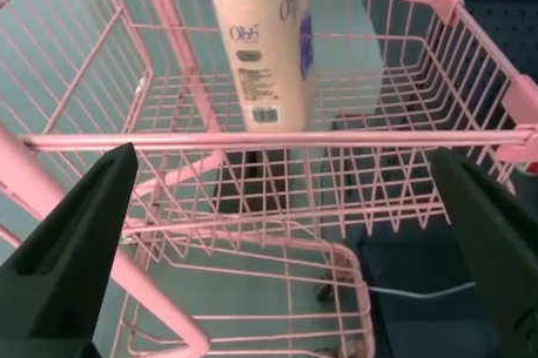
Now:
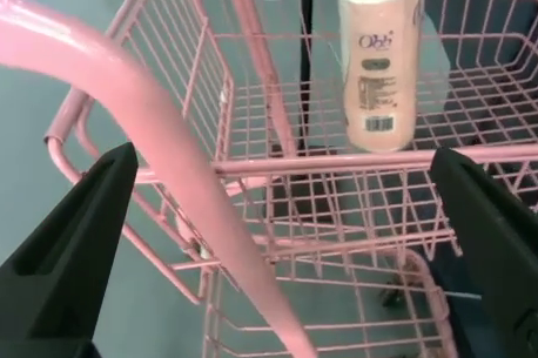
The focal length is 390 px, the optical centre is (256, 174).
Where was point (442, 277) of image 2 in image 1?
[370, 273]
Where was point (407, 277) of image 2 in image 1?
[338, 272]
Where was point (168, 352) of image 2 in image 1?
[100, 338]
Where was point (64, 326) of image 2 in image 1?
on the gripper
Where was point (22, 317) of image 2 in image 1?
on the gripper
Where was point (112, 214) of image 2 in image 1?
on the gripper
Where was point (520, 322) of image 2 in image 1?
on the gripper
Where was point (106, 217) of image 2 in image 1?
on the gripper
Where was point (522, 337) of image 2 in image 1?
on the gripper
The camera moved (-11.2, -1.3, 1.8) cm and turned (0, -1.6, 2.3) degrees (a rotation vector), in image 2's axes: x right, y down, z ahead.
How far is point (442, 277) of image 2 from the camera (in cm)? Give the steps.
Same point in image 1: (370, 273)
Lens distortion: small
Corrected for the turn = (370, 273) rotated by (0, 1.6, -2.3) degrees = (386, 269)
Parallax in x = 386 - 442 = -56 px
Pixels from centre = 386 - 256 = 130 px
Depth = (focal length * move right - pixels from centre * move ahead) / parallax = (390 * (-11.2) - 130 * 1.8) / (-56) = (-4368 - 234) / (-56) = -4602 / (-56) = 82.2 cm
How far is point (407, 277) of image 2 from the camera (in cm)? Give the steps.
Same point in image 1: (338, 272)
Lens distortion: small
Corrected for the turn = (338, 272) rotated by (0, 1.6, -2.3) degrees = (353, 269)
Parallax in x = 353 - 407 = -54 px
Pixels from centre = 353 - 256 = 97 px
Depth = (focal length * move right - pixels from centre * move ahead) / parallax = (390 * (-11.2) - 97 * 1.8) / (-54) = (-4368 - 174.6) / (-54) = -4542.6 / (-54) = 84.1 cm
